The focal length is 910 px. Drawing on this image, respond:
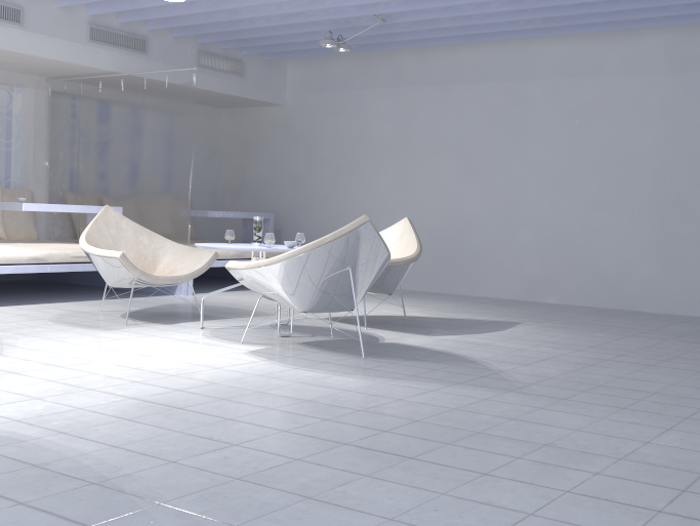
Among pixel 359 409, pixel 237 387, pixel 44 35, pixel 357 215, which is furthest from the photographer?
pixel 357 215

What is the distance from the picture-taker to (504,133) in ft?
29.4

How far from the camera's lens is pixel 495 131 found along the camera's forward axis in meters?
9.03

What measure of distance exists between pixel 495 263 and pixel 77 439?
6620 mm

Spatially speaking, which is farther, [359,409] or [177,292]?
[177,292]

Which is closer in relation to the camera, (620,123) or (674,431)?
(674,431)

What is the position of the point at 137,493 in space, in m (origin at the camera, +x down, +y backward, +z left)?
(0.60, -2.36, 0.55)

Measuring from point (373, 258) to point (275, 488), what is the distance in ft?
8.62

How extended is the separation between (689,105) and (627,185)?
862 millimetres

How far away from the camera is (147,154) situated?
26.7ft

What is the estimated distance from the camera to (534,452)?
9.77ft

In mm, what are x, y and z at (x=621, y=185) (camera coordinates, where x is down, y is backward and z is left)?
(-711, -8339, -2475)

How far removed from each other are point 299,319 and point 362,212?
361cm

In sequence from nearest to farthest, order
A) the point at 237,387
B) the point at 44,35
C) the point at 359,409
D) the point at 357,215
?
the point at 359,409 < the point at 237,387 < the point at 44,35 < the point at 357,215

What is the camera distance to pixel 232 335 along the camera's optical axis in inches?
215

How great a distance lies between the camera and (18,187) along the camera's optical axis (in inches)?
353

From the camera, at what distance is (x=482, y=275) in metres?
9.14

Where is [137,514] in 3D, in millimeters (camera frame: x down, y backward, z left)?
(609, -2202, 515)

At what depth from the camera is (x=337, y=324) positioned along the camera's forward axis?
626 cm

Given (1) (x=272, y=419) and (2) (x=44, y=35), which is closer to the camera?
(1) (x=272, y=419)

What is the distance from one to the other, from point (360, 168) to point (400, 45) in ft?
4.82

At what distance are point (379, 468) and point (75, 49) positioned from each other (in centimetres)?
635

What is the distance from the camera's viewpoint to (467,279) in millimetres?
9227
